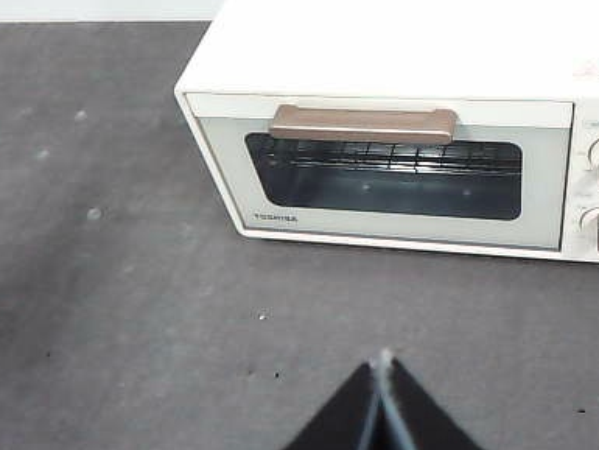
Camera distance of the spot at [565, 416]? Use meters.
0.511 meters
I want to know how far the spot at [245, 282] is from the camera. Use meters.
0.662 meters
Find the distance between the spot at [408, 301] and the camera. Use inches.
24.0 inches
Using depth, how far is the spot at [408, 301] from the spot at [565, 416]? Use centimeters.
16.5 centimeters
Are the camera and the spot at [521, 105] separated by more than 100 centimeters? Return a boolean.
false
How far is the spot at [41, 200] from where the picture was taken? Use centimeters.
79.5 centimeters
